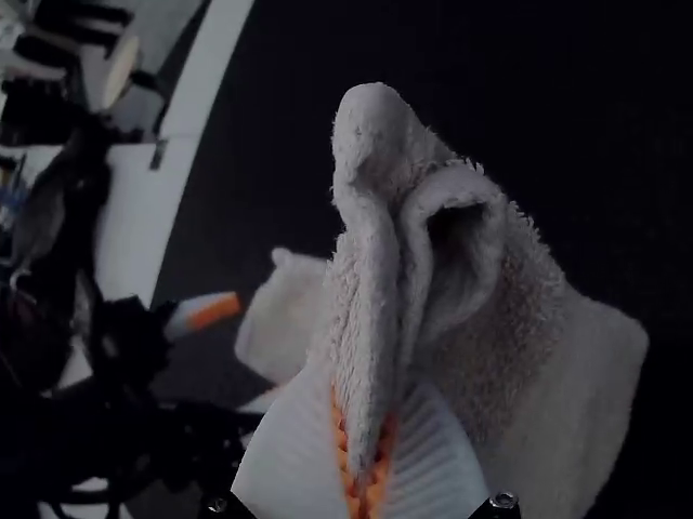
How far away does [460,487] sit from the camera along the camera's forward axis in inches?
4.04

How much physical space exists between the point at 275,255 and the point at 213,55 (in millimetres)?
412

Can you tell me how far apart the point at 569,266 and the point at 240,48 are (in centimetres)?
48.7

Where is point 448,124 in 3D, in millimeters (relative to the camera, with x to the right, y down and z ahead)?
(58, -89, 354)

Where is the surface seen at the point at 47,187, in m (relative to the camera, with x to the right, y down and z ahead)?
(-0.575, -0.156, 0.973)

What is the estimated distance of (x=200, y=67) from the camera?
703mm

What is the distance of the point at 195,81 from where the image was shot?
0.705 meters

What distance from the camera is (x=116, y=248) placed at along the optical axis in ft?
2.572

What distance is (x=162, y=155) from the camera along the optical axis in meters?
0.719

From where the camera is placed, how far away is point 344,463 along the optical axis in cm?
10.8

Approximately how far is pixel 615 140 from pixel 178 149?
547mm

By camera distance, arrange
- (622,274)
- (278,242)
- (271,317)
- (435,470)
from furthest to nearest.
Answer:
(278,242), (271,317), (622,274), (435,470)

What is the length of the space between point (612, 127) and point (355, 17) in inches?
10.74

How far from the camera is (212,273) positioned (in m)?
0.534

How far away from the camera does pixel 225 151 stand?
1.892 feet

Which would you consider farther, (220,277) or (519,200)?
(220,277)

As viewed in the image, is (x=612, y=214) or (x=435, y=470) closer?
(x=435, y=470)

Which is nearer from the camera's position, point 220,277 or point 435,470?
point 435,470

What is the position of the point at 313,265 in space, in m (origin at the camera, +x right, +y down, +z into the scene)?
(-0.025, -0.003, 0.361)

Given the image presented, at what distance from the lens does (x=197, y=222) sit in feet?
1.925

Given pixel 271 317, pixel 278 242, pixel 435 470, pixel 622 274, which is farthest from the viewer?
pixel 278 242

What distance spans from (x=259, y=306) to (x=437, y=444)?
0.278 meters

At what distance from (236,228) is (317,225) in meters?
0.120
